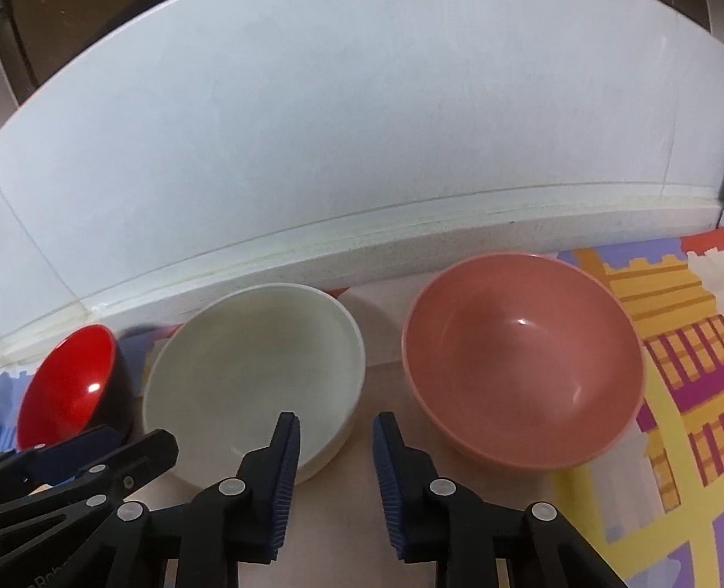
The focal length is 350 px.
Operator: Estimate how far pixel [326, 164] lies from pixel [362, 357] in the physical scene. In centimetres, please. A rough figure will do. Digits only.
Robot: 12
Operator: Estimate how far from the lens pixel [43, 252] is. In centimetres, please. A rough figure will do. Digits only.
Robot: 20
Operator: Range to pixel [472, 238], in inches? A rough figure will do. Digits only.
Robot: 9
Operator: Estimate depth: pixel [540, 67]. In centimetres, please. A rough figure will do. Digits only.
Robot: 17
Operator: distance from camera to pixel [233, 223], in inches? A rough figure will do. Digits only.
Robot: 9
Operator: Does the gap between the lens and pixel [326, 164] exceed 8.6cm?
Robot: Yes.
